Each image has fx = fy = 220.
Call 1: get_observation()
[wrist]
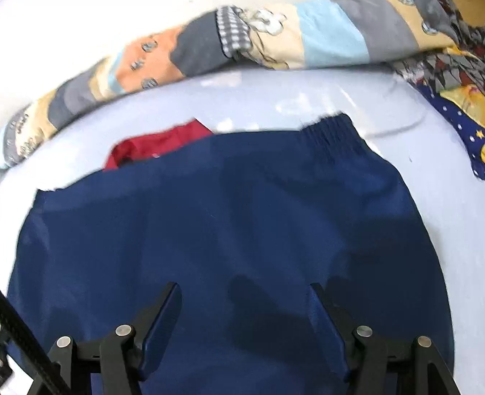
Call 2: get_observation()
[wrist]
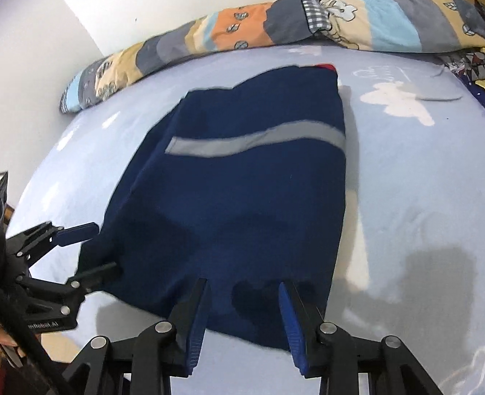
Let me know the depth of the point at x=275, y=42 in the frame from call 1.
375 millimeters.
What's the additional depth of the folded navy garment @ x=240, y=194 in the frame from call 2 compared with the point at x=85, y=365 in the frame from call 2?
151 millimeters.
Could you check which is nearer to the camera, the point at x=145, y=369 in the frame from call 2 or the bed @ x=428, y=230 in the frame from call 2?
The point at x=145, y=369 in the frame from call 2.
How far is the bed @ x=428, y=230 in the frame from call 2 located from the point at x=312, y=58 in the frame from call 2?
451 millimeters.
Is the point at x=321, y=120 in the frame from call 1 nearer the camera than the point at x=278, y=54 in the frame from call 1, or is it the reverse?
The point at x=321, y=120 in the frame from call 1.
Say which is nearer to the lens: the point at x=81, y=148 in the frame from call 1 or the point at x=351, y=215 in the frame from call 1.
The point at x=351, y=215 in the frame from call 1.
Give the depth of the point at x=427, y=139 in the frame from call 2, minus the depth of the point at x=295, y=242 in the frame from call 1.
57 millimeters.
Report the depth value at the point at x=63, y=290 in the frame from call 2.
118 millimeters.
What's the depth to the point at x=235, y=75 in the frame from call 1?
433 millimeters.
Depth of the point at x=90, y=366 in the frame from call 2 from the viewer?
43 millimeters.
